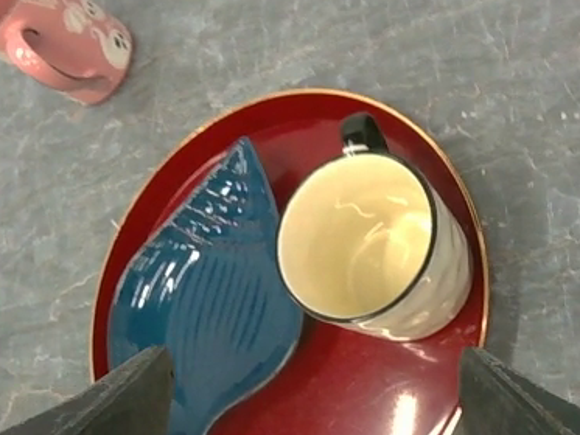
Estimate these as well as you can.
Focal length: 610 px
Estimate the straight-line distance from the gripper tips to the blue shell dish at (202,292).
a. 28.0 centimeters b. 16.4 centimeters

a

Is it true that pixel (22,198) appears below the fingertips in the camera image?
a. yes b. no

b

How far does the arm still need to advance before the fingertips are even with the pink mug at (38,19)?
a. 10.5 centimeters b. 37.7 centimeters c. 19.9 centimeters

b

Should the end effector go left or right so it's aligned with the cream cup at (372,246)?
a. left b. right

b

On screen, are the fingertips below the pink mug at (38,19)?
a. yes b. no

a

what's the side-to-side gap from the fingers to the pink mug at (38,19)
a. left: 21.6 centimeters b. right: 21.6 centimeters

a

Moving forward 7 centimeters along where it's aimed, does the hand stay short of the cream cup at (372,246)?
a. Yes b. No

a

